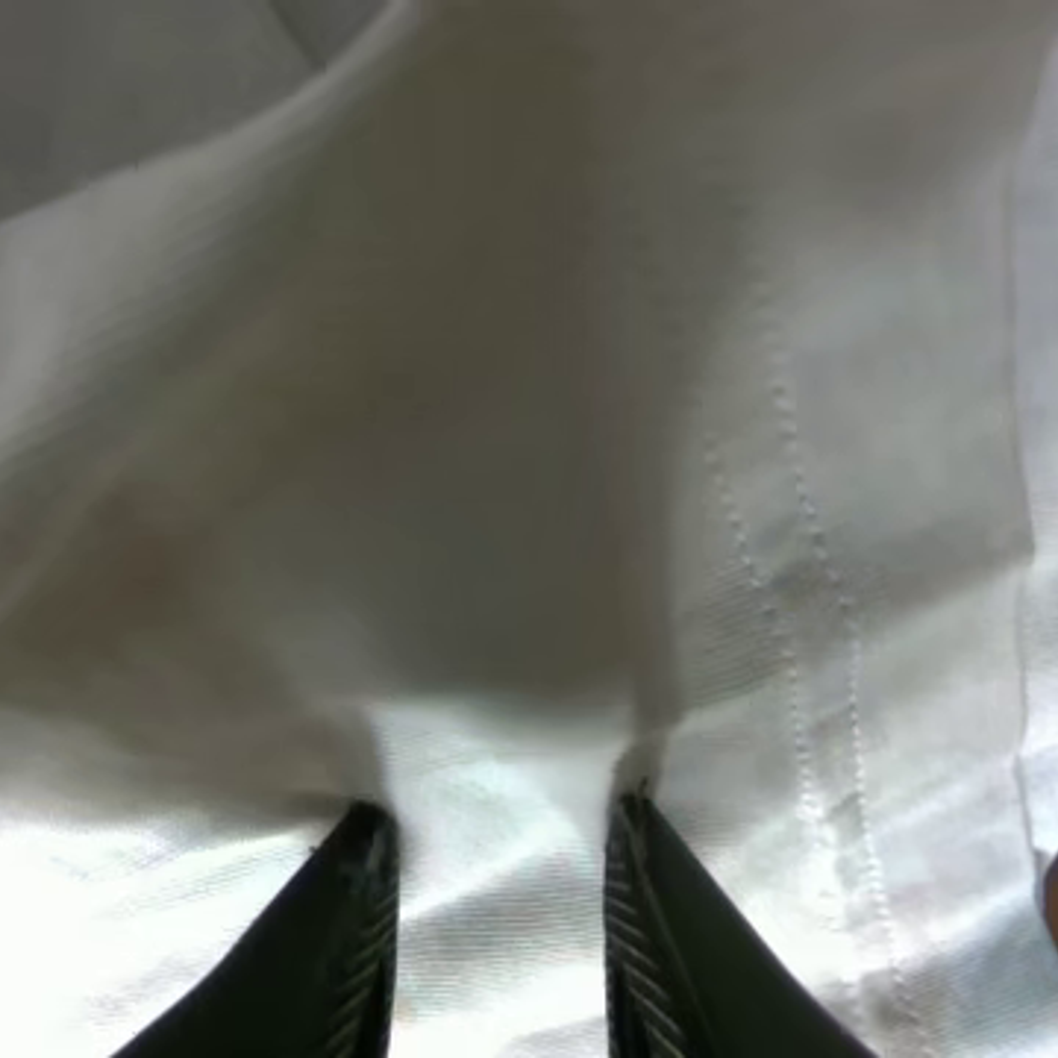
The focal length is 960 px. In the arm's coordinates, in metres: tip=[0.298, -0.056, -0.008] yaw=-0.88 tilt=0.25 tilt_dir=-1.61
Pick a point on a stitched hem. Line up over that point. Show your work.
Stitched hem: at (806, 592)
Where the gripper would land: (492, 833)
Gap right in the picture ≈ 0.029 m
Gap up in the picture ≈ 0.029 m
Picture right, in the arm's axes = (cos(yaw), sin(yaw)) = (cos(-0.88), sin(-0.88)) = (0.637, -0.771)
Picture up, in the arm's axes = (-sin(yaw), cos(yaw)) = (0.771, 0.637)
Move = gap right × picture right + gap up × picture up = 0.029 × (0.637, -0.771) + 0.029 × (0.771, 0.637) = (0.041, -0.004) m
Goal = tip + move = (0.298, -0.056) + (0.041, -0.004) = (0.339, -0.060) m
Distance to move = √(0.041² + (-0.004)²) = 0.041 m
Lined up before the move (within 0.02 m)? 0.041 ≥ 0.02, so no
